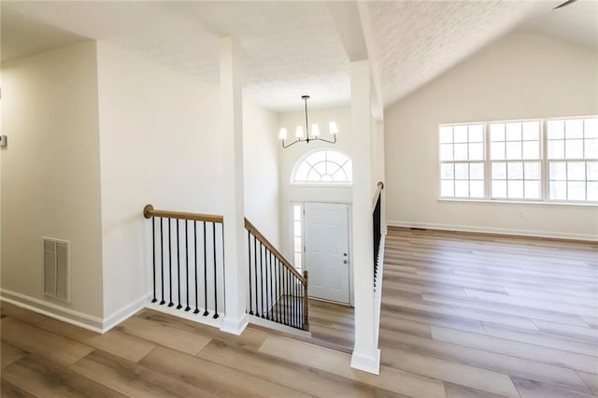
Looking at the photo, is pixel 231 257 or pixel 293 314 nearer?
pixel 231 257

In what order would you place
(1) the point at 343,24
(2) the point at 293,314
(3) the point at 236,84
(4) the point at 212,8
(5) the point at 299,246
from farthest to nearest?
(5) the point at 299,246
(2) the point at 293,314
(3) the point at 236,84
(4) the point at 212,8
(1) the point at 343,24

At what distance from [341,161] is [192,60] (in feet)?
11.4

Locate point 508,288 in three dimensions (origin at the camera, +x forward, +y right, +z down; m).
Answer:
(2.85, 2.25, 0.96)

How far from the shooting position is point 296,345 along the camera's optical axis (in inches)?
77.8

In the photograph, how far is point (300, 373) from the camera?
5.57 feet

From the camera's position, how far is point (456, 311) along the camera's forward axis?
7.96 ft

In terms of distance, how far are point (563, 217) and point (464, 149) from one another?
2008 mm

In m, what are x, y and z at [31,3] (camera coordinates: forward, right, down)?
(1.72, -1.74, -1.27)

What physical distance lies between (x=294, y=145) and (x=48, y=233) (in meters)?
4.12

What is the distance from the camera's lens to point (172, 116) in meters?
2.87

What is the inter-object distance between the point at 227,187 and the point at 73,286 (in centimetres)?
168

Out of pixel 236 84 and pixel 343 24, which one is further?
pixel 236 84

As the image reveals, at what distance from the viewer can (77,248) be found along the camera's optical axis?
2.34 metres

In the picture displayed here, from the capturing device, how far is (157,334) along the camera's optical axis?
7.05 feet

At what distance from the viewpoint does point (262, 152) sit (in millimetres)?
5008

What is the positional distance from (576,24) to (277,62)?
4890mm

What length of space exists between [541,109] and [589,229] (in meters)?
2.25

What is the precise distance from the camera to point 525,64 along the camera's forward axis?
16.0 feet

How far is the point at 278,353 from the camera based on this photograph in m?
1.89

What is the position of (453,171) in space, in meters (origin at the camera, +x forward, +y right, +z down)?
(5.52, 3.21, -0.57)

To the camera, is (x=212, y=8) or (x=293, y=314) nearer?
(x=212, y=8)

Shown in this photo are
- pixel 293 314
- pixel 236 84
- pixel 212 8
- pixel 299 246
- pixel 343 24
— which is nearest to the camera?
pixel 343 24
